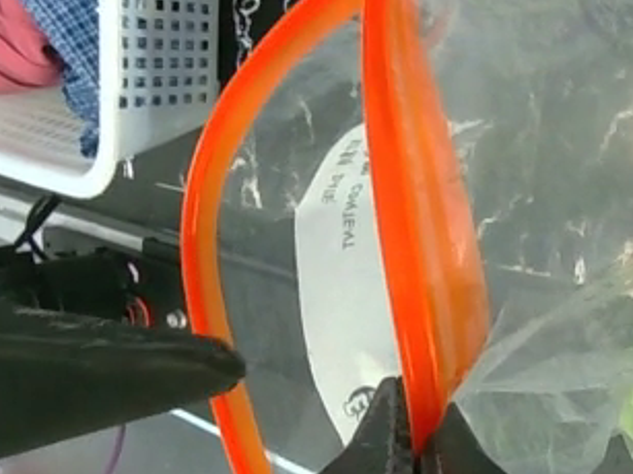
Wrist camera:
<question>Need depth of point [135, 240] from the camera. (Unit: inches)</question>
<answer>approximately 24.7 inches</answer>
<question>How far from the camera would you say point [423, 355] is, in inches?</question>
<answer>approximately 4.7 inches</answer>
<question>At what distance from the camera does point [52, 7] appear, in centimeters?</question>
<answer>approximately 47.1 centimeters</answer>
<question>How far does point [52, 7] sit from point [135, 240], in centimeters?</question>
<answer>approximately 20.2 centimeters</answer>
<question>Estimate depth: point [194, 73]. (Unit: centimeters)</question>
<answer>approximately 50.3 centimeters</answer>
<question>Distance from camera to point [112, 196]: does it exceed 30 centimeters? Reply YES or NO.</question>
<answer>YES</answer>
